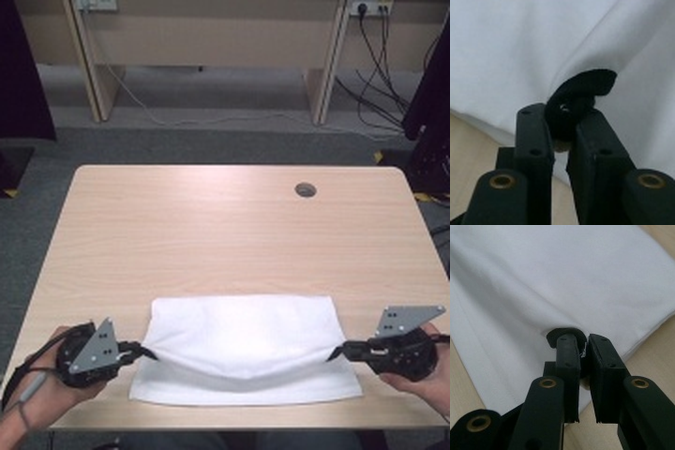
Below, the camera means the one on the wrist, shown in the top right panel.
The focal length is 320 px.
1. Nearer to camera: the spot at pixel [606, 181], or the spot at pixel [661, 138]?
the spot at pixel [606, 181]
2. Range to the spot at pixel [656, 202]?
65 mm
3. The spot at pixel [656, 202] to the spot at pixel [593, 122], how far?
36 mm
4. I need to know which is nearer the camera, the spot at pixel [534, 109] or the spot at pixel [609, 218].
the spot at pixel [609, 218]
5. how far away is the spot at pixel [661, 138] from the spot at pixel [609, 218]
78 mm
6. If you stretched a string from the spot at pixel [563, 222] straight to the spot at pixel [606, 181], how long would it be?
73 mm
